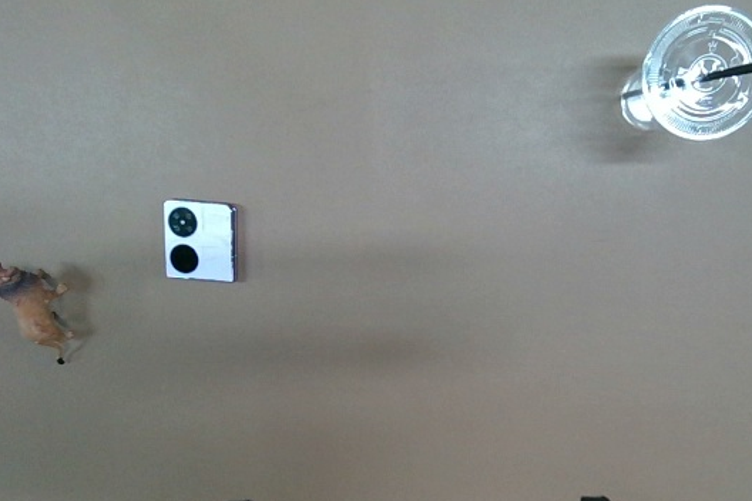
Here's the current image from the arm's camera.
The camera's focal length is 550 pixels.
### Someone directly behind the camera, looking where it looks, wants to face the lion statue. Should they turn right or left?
Left.

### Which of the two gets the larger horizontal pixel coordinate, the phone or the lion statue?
The phone.

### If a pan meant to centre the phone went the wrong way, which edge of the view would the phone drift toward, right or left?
Left.

